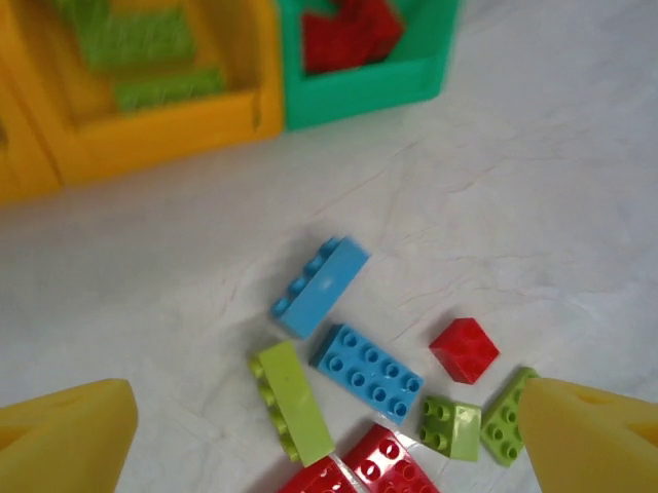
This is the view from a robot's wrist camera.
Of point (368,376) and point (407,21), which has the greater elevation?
point (407,21)
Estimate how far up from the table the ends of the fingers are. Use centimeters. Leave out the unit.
15.7
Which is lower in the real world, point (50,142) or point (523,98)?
point (523,98)
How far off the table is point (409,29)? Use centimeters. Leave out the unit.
3.8
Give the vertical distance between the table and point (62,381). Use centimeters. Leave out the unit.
0.0
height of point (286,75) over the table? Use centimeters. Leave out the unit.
5.7
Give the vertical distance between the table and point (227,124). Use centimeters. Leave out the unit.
3.8
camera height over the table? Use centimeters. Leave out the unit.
25.0
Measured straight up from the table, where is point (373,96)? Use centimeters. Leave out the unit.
3.7
